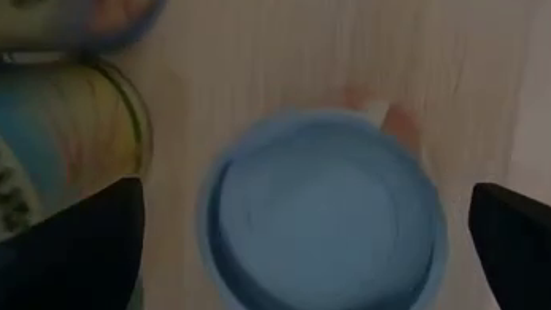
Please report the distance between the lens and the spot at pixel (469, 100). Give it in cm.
approx. 16.9 centimetres
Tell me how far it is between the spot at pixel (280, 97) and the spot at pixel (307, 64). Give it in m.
approx. 0.016 metres
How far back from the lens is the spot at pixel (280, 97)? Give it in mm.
approx. 186 millimetres
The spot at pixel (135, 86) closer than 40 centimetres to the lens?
yes
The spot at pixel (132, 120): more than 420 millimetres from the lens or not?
no
